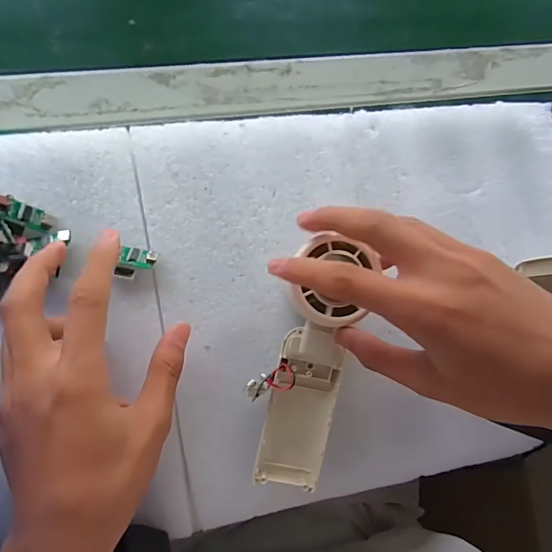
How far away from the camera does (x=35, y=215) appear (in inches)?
10.93

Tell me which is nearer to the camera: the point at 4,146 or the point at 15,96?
the point at 4,146

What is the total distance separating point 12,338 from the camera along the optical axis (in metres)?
0.216

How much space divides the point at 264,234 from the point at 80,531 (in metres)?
0.205

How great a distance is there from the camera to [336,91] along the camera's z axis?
1.149 ft

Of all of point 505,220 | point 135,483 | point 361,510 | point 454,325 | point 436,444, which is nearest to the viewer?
point 454,325

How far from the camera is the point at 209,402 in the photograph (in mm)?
273

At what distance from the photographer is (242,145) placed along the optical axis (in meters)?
0.302

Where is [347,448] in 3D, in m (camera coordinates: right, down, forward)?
(0.052, 0.126, 0.275)

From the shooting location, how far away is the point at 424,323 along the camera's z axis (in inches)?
6.90

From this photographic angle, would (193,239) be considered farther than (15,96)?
No

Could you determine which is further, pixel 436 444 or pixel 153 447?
pixel 436 444

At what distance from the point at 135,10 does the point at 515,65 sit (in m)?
0.315

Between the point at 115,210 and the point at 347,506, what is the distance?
35.3 cm

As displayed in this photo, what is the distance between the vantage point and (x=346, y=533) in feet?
1.197

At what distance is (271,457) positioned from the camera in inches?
10.24

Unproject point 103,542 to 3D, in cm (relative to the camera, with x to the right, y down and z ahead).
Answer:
(-8.7, 13.6, 19.7)

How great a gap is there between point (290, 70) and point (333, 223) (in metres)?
0.191

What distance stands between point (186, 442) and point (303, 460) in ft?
0.264

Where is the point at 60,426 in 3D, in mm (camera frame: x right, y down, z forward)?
(-103, 73, 197)

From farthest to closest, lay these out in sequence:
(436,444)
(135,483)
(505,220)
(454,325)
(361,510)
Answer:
(361,510) > (505,220) > (436,444) > (135,483) > (454,325)

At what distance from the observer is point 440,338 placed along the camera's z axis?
174mm

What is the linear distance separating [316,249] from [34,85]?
245 mm
